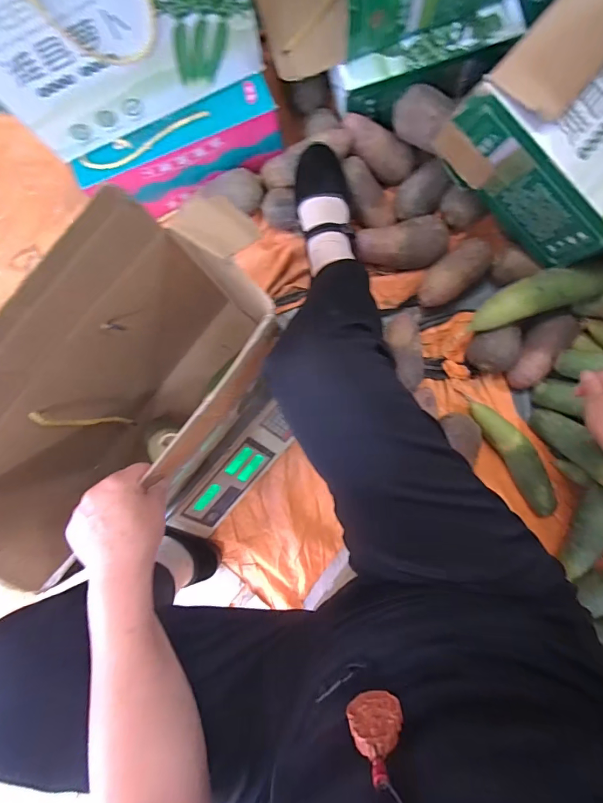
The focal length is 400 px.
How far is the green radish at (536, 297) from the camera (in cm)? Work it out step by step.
Opposite edges: (473, 315), (602, 276)
Actual span ~ 21.0 cm
Apparent span = sqrt((602 - 473)**2 + (315 - 276)**2) = 135 px
Depth = focal length * actual span / apparent span = 400 * 21.0 / 135 = 62.2 cm
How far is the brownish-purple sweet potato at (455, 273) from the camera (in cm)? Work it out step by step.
Opposite edges: (419, 304), (490, 245)
Actual span ~ 15.3 cm
Apparent span = sqrt((490 - 419)**2 + (304 - 245)**2) = 92 px
Depth = focal length * actual span / apparent span = 400 * 15.3 / 92 = 66.5 cm
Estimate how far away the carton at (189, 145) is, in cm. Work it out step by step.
Opposite edges: (87, 193), (275, 105)
Actual span ~ 35.7 cm
Apparent span = sqrt((275 - 87)**2 + (193 - 105)**2) = 208 px
Depth = focal length * actual span / apparent span = 400 * 35.7 / 208 = 68.7 cm
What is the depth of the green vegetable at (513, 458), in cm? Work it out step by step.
Opposite edges: (474, 401), (549, 516)
Actual span ~ 23.2 cm
Apparent span = sqrt((549 - 474)**2 + (516 - 401)**2) = 137 px
Depth = focal length * actual span / apparent span = 400 * 23.2 / 137 = 67.7 cm
